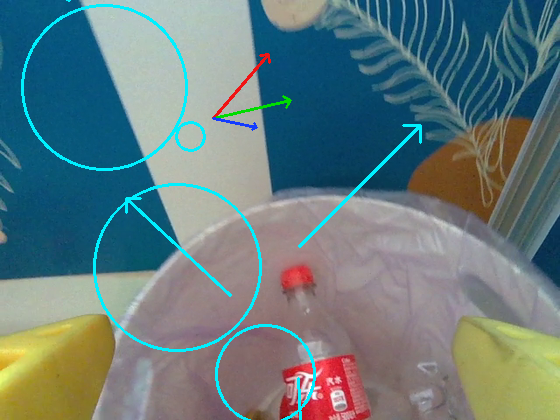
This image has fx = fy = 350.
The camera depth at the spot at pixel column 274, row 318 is 0.352 m.
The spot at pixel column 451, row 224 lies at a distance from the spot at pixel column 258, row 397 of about 0.303 m.
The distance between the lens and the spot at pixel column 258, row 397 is 0.403 m.
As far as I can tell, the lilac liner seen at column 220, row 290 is 0.284 m from the camera.
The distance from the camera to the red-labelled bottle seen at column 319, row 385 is 0.253 m.
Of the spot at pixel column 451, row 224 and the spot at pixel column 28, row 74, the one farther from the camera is the spot at pixel column 28, row 74.
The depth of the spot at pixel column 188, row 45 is 0.273 m.
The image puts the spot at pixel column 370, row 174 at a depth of 0.359 m.
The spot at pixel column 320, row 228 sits 0.291 m from the camera.
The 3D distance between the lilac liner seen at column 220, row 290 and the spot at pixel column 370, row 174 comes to 0.193 m.
